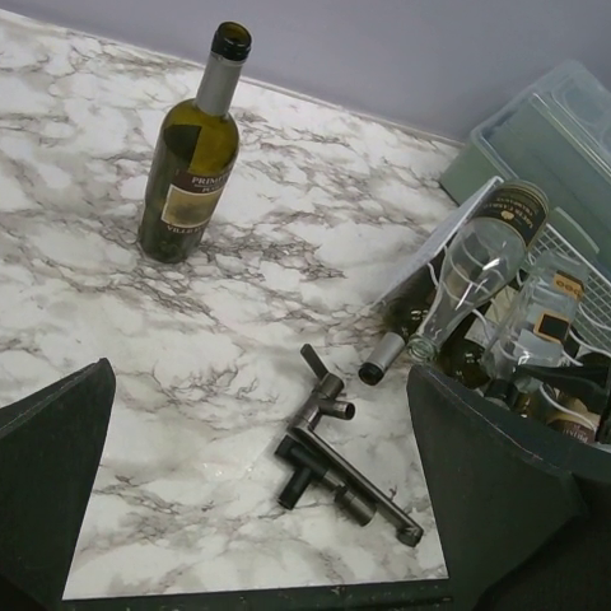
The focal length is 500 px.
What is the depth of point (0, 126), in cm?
59.2
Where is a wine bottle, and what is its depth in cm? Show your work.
Position in the image: (197, 143)
Edge pixels: (161, 132), (237, 153)
Size in the image = √((237 - 161)² + (153 - 132)²) = 79 px
Actual size ≈ 7.0 cm
Distance = focal length · actual size / size in the image = 500 · 7.0 / 79 = 44.3 cm
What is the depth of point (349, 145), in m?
0.813
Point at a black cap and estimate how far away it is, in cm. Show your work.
Position in the image: (232, 38)
Edge pixels: (214, 35), (250, 47)
Size in the image = √((250 - 214)² + (47 - 35)²) = 38 px
Actual size ≈ 2.8 cm
Distance = focal length · actual size / size in the image = 500 · 2.8 / 38 = 36.8 cm
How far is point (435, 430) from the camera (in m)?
0.123
